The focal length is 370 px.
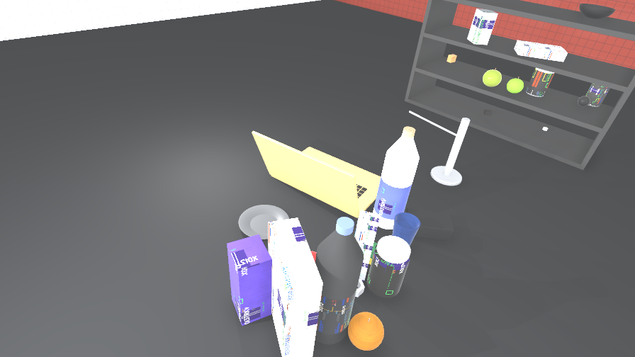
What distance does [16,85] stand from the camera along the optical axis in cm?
164.9

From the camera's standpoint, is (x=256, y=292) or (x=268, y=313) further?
(x=268, y=313)

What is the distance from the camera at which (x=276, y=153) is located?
42.77 inches

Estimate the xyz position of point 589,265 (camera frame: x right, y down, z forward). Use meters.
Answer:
(0.764, 0.246, 1.027)

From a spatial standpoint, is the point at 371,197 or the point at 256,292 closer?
the point at 256,292

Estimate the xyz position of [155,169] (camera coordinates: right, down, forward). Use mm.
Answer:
(-542, -30, 1224)

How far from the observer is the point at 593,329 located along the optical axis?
860 mm

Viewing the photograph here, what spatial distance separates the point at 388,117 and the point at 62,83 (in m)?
1.52

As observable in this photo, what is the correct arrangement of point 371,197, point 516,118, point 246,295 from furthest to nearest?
point 516,118 → point 371,197 → point 246,295

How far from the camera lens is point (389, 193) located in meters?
1.01

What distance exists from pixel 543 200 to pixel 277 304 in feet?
3.38

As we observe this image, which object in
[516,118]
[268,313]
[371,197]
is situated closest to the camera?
[268,313]

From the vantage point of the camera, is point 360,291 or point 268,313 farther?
point 360,291

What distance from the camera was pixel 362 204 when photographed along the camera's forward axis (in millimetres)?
1147

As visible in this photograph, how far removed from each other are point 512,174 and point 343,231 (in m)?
1.03

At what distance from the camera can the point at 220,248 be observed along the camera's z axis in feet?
3.17

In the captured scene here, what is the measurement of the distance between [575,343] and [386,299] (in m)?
0.43

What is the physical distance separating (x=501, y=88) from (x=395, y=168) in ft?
3.20

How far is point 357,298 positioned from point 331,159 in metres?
0.59

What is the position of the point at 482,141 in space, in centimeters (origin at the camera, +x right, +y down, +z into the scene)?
(71.2, -16.1, 158.1)

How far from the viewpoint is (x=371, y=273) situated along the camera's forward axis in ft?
2.87

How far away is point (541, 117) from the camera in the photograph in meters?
1.84

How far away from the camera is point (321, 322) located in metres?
0.74
